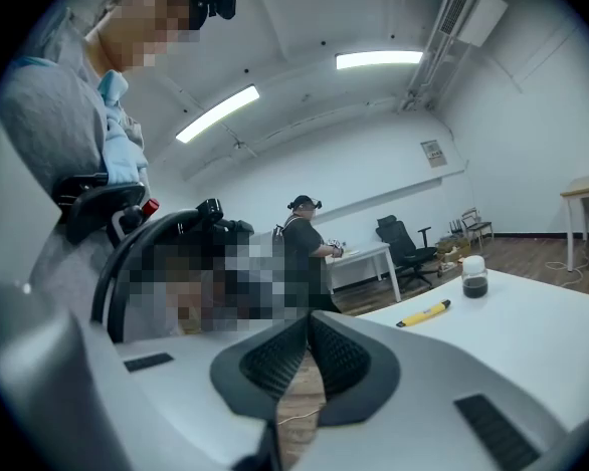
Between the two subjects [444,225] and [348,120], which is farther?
[348,120]

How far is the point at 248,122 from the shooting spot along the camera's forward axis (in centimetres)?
212.2

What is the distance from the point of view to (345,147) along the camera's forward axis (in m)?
2.38

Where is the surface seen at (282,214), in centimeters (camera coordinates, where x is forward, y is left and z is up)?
(264.0, 20.2, 36.8)

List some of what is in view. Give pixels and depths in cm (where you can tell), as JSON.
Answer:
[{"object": "knife", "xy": [423, 313], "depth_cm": 28.8}, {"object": "jar", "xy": [472, 277]}]

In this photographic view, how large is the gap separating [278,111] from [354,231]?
7.659 feet

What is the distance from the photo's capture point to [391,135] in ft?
7.10

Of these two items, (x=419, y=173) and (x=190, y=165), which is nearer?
(x=419, y=173)

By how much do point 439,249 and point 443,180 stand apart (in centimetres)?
128.5

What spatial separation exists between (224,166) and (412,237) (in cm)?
370.4

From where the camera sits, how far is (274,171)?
2663mm

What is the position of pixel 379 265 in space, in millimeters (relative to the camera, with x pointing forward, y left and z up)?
(2316, -1424, -512)

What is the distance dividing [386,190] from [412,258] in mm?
1276

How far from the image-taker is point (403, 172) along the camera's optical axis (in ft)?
7.03

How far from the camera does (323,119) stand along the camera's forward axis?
2253mm

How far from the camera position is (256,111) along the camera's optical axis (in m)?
1.98

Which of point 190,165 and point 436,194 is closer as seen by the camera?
point 436,194

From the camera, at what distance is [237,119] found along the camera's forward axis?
6.601 ft
